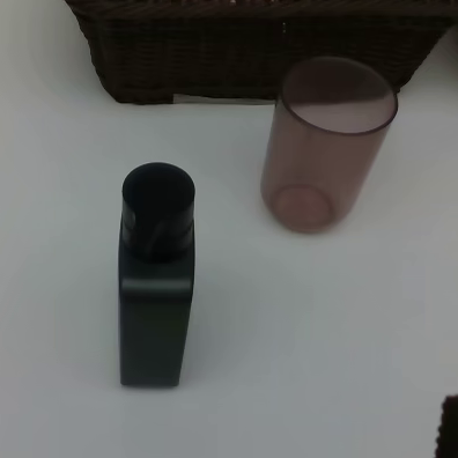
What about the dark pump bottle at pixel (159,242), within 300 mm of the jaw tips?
yes
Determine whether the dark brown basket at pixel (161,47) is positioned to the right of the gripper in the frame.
no
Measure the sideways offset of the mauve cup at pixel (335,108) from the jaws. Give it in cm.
Estimate: 8.8 cm right.
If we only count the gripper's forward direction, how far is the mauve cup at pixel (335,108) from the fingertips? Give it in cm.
31.9 cm along the approach axis.
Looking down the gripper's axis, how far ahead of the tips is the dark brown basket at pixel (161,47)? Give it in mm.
Still 392 mm.
